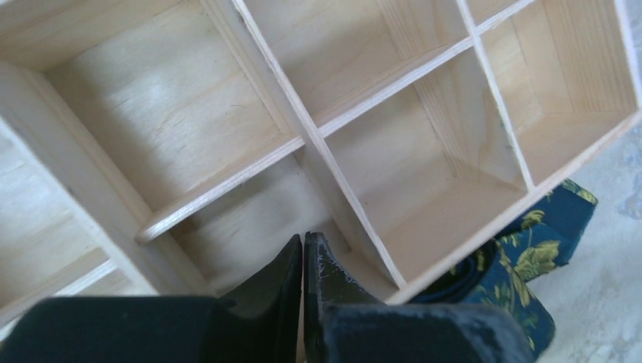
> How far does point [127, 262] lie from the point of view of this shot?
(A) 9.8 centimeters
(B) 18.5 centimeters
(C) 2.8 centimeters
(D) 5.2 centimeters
A
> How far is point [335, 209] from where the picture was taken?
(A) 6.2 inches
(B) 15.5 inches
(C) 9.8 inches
A
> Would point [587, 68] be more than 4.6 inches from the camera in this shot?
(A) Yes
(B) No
A
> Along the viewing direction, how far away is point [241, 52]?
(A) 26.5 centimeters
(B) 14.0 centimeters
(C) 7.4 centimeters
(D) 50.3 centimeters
B
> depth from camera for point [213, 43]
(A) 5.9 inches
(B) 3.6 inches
A
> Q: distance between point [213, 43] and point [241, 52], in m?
0.019 meters
